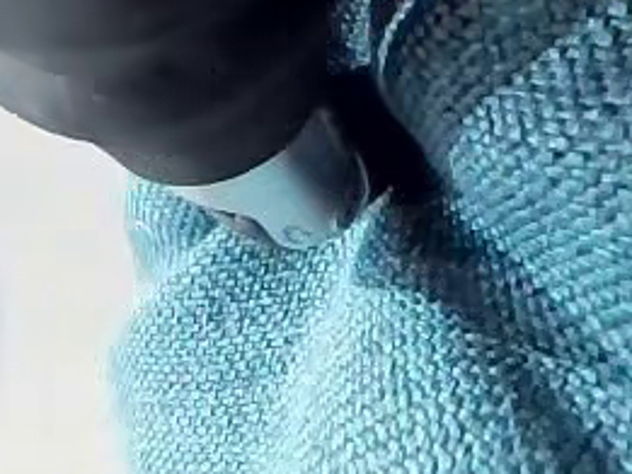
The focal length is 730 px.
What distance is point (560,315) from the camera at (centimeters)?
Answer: Looks like 7.0 cm.
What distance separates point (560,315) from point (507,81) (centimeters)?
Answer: Just about 2.4 cm.
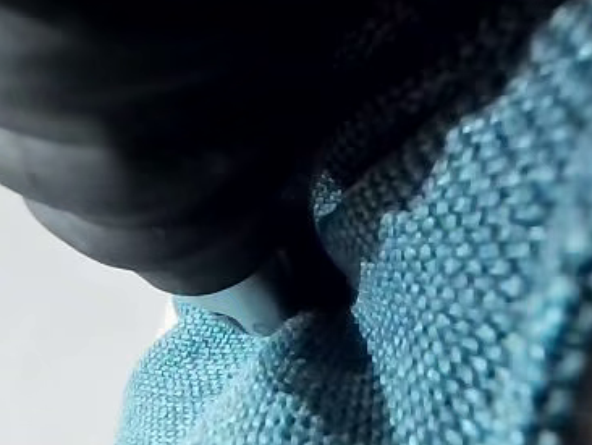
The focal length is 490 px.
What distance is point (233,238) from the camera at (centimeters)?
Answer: Looks like 7.4 cm.
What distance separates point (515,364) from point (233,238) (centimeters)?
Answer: Just about 4.3 cm.
